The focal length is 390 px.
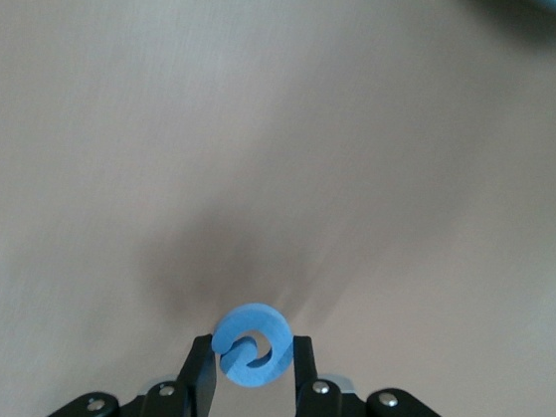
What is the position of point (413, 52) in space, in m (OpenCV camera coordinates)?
(0.063, -0.072, 0.179)

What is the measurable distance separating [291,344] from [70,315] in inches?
3.63

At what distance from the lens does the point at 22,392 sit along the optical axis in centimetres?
15.6

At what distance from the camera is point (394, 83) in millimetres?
179

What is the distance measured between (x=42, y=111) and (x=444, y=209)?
0.18m

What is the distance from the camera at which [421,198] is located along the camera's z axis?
189 millimetres

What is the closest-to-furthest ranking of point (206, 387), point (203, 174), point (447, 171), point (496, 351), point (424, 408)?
point (424, 408), point (206, 387), point (203, 174), point (447, 171), point (496, 351)

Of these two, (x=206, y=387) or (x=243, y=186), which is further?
(x=243, y=186)

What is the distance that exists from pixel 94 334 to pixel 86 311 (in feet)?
0.04

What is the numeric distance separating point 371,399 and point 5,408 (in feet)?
0.49

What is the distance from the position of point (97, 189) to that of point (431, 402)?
19.8 cm

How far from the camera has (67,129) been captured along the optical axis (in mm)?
150

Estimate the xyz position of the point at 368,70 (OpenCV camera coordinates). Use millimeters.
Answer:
(41, -63, 175)

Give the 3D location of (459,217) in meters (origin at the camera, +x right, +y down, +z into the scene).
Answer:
(0.092, 0.005, 0.195)

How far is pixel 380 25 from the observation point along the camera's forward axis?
17.4 cm

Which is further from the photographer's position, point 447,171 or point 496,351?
point 496,351

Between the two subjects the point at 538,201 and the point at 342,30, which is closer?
the point at 342,30

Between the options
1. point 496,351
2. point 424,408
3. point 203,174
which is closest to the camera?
point 424,408

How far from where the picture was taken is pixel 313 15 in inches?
6.56

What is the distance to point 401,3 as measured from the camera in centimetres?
17.5

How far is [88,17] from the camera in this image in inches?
5.79

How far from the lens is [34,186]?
0.489 ft
